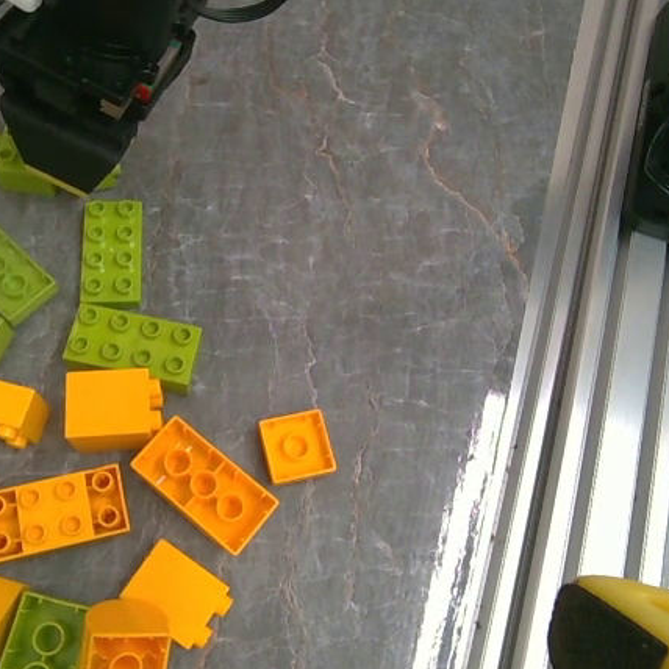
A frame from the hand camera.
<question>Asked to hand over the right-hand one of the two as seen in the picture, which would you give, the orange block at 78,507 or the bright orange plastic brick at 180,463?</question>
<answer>the bright orange plastic brick</answer>
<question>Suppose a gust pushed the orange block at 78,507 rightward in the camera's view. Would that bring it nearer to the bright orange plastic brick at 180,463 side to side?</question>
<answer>yes</answer>
